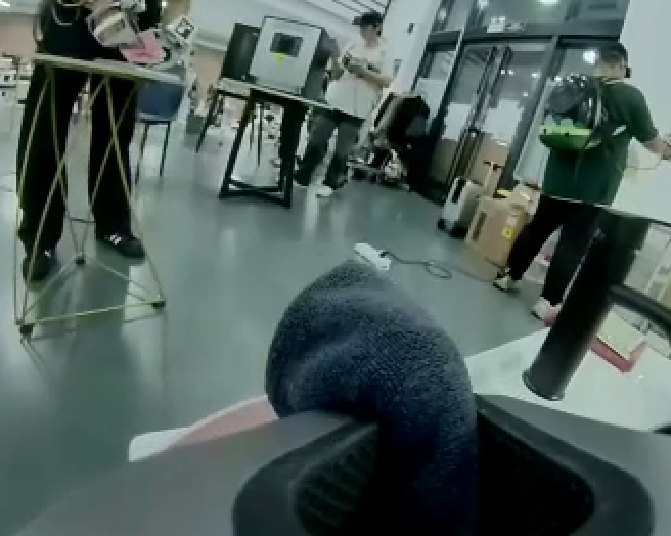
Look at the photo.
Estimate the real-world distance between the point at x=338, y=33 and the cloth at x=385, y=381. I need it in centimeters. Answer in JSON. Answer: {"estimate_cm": 628.8}
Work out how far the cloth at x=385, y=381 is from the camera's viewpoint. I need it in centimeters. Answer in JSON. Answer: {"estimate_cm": 9.3}
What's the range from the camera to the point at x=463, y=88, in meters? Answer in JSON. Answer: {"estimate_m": 3.794}
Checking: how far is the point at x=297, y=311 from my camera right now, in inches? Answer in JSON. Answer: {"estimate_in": 4.7}
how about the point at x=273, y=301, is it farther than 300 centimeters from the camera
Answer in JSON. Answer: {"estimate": false}
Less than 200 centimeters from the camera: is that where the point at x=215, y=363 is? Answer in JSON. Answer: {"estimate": true}
